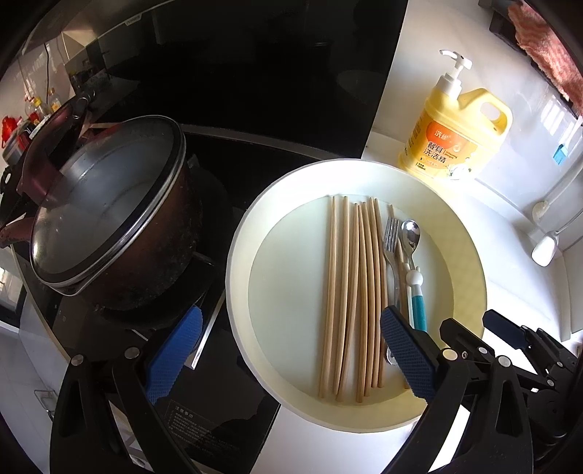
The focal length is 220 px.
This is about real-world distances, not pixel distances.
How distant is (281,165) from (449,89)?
28.7 cm

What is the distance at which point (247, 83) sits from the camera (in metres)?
0.282

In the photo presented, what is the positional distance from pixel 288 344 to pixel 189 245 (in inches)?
5.33

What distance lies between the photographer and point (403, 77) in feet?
0.820

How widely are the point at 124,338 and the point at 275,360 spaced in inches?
7.93

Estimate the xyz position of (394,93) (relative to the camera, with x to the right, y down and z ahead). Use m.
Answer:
(0.173, -0.253, 0.285)

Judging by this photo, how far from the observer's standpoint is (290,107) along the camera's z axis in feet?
0.992

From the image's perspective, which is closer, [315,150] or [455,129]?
[455,129]

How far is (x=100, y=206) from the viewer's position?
0.202 m

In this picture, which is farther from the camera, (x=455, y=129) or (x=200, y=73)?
(x=200, y=73)

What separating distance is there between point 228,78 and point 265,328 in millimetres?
367

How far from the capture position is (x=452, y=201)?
1.124 feet

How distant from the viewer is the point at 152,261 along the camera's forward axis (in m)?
0.146

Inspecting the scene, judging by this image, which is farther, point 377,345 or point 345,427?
point 377,345

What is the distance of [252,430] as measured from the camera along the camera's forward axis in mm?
181

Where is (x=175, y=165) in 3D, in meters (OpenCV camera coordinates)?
(-0.081, -0.055, 0.135)

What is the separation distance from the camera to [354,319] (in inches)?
8.78

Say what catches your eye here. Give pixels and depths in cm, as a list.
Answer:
- wide cream basin (237,255): 19.7 cm
- spoon (410,233): 25.9 cm
- lidded pot (109,204): 21.0 cm
- yellow dish soap jug (456,135): 22.1 cm
- metal fork (390,233): 26.4 cm
